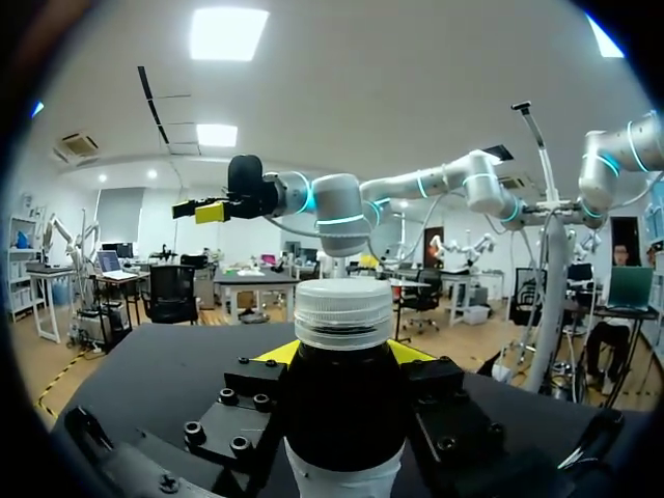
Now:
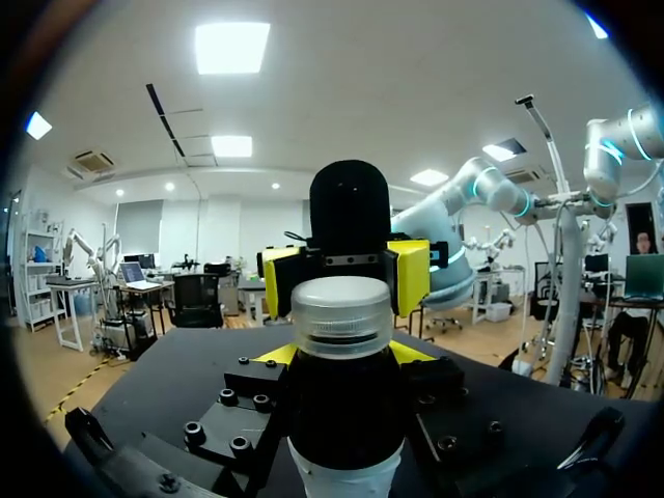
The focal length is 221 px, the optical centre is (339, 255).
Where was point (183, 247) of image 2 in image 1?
[161, 237]
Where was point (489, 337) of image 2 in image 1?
[466, 340]
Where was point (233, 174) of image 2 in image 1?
[216, 164]
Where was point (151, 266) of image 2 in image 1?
[130, 255]
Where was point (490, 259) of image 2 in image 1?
[469, 263]
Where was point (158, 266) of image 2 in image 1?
[136, 255]
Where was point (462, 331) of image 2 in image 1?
[439, 333]
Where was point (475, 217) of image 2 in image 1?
[457, 220]
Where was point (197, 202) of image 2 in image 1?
[178, 191]
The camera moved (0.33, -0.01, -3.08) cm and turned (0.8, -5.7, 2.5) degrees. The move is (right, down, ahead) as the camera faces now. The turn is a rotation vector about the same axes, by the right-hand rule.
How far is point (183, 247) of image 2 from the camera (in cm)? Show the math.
In image 1: (161, 237)
Lens distortion: too large to triangulate
Depth ≈ 283.8 cm
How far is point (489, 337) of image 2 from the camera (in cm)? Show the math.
In image 1: (466, 340)
Lens distortion: too large to triangulate
Depth ≈ 233.1 cm
